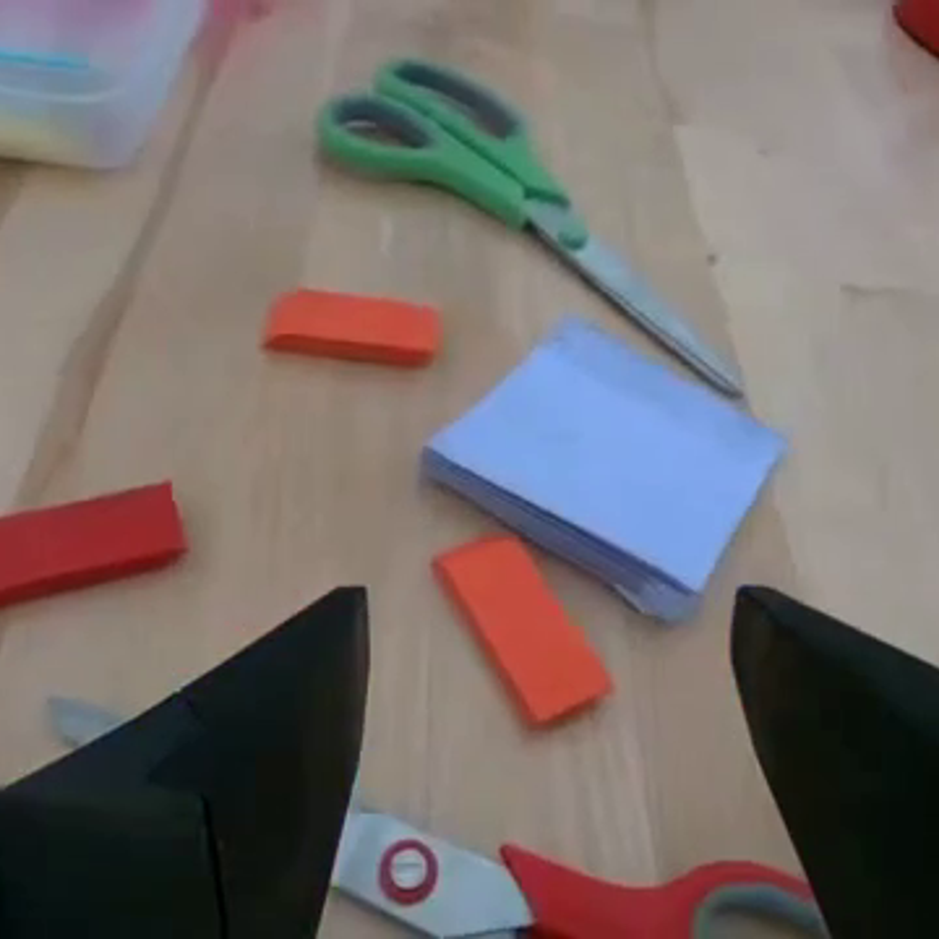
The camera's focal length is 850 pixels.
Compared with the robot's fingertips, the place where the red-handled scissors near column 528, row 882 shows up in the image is lower.
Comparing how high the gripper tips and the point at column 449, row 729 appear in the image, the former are higher.
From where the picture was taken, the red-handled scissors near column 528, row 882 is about 0.157m away.
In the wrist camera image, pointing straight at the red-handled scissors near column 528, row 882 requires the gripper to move down.
